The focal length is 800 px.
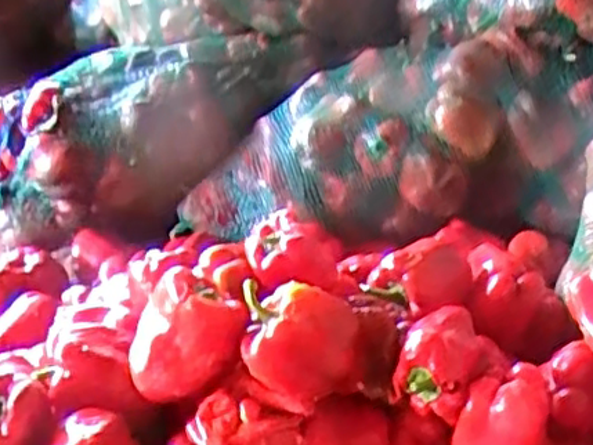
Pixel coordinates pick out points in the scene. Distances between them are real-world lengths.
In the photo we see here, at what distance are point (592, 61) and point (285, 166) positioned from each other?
483 mm

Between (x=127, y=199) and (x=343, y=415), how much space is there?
0.683 metres

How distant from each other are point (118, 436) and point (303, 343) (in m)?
0.181

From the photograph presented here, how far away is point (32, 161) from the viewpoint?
120.4 centimetres

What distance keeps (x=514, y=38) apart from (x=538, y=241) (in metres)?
0.311

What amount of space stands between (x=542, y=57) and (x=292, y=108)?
38.1 centimetres

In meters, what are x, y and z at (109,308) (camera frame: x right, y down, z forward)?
(-0.203, 0.094, 0.885)

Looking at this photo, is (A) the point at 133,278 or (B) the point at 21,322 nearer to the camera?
(A) the point at 133,278

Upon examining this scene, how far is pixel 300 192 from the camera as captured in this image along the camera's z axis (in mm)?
1199

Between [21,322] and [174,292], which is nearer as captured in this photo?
[174,292]

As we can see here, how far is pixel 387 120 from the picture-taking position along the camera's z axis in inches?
43.65

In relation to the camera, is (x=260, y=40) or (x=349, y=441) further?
(x=260, y=40)

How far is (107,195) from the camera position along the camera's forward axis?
127.4 centimetres

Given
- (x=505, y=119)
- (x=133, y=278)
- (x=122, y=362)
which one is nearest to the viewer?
(x=122, y=362)

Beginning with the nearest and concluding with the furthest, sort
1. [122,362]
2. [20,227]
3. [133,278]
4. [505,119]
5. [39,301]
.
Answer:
[122,362], [133,278], [39,301], [505,119], [20,227]

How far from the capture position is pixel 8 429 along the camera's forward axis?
0.689m

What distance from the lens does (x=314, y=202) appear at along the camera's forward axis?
121.1 centimetres

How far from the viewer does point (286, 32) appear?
4.559 ft

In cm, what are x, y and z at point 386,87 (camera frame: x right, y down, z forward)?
(13.5, -20.3, 120.4)

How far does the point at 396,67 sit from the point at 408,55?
52mm

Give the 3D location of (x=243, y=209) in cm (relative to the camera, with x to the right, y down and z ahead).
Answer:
(-7.8, -2.0, 120.1)

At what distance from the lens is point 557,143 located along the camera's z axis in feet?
3.837

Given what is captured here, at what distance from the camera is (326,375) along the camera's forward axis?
71.1 centimetres
